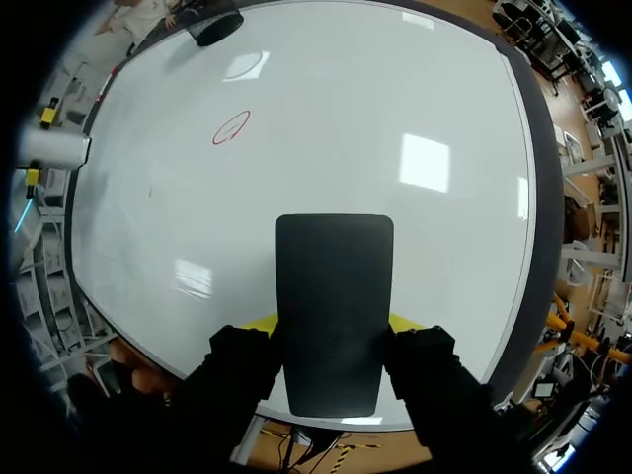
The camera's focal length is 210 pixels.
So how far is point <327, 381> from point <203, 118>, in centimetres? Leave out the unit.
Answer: 25.6
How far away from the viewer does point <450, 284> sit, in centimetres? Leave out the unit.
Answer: 16.1
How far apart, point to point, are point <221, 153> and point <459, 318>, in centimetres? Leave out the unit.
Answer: 27.9
